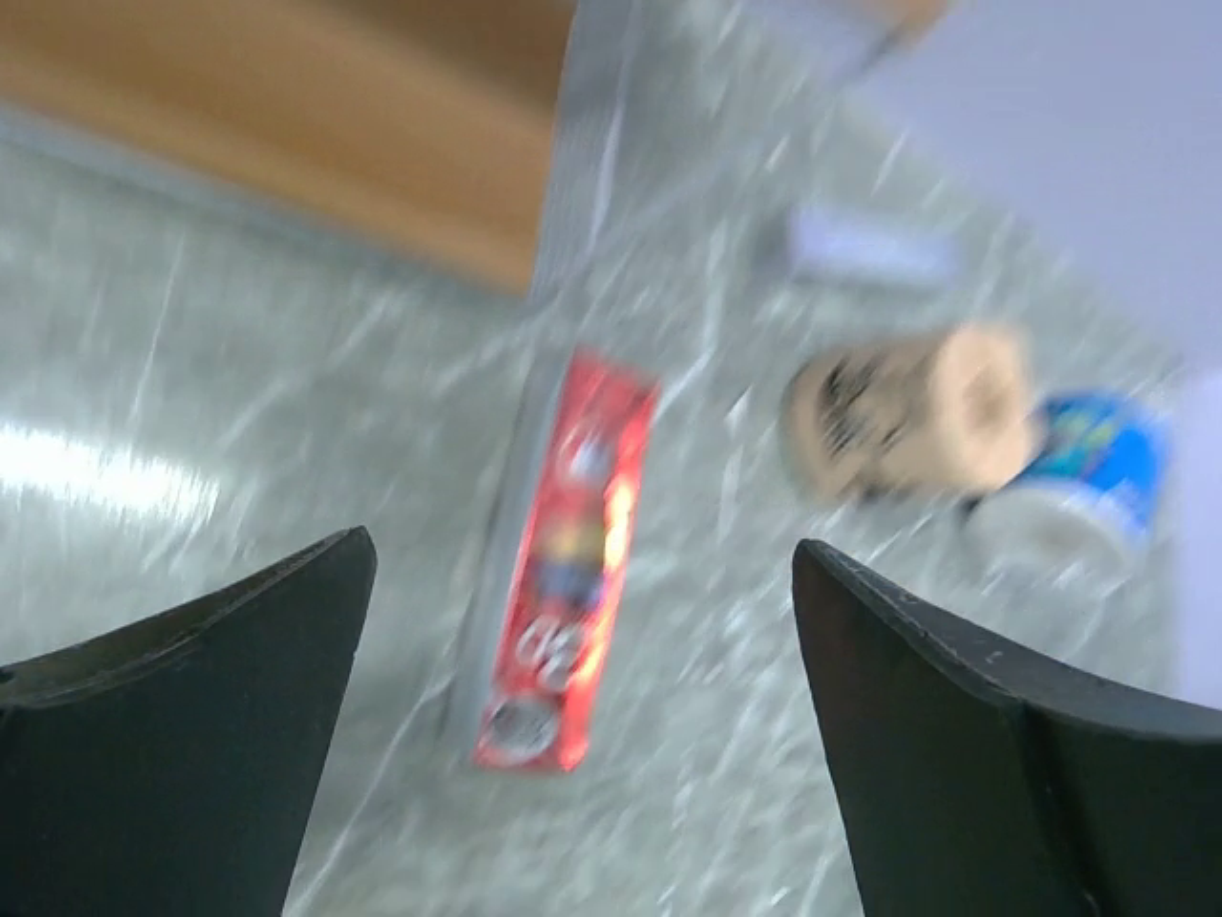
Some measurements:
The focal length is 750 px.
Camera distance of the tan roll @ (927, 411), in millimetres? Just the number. 409
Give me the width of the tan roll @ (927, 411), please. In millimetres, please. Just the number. 89
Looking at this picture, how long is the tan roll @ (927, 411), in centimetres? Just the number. 14.5
